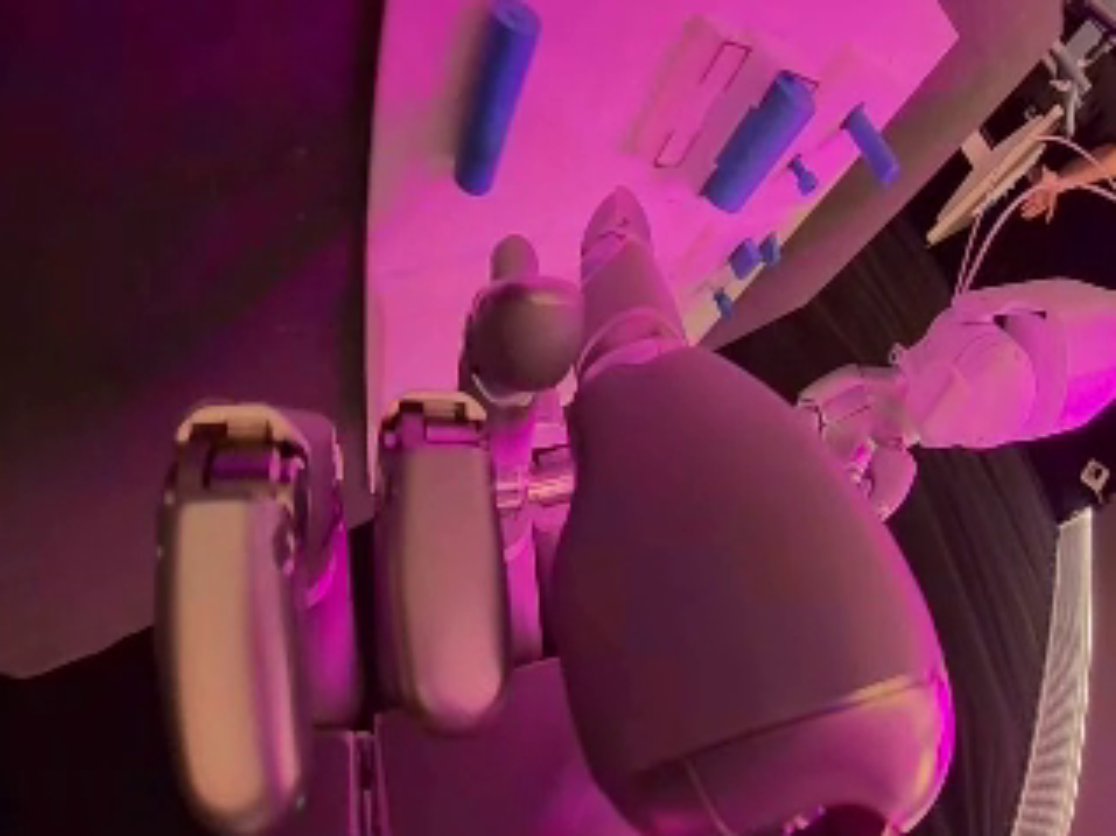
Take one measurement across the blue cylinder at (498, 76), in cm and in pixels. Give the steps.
Real span: about 4.8 cm
Opposite edges: (466, 189), (520, 0)
Span in the image = sqrt((520 - 466)^2 + (189 - 0)^2) = 197 px
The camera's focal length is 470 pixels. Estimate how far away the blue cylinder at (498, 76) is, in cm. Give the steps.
Distance = focal length * real span / span in the image = 470 * 4.8 / 197 = 11.5 cm
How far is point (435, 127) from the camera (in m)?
0.130
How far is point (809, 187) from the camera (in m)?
0.276
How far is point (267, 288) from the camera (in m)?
0.137
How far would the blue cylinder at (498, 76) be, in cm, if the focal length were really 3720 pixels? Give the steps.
Distance = focal length * real span / span in the image = 3720 * 4.8 / 197 = 90.6 cm
